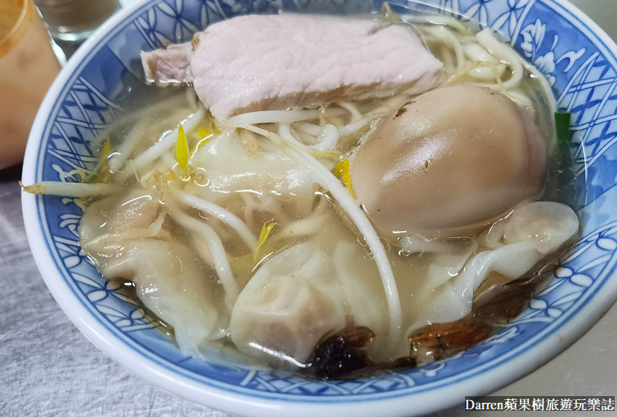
physical length of the green onion at (564, 159): 1.0 inches
range the sliced pork at (297, 62) to the green onion at (564, 159): 3.2 inches
distance camera to the green onion at (564, 159): 5.9 inches
length (the sliced pork at (297, 62)): 3.6 inches
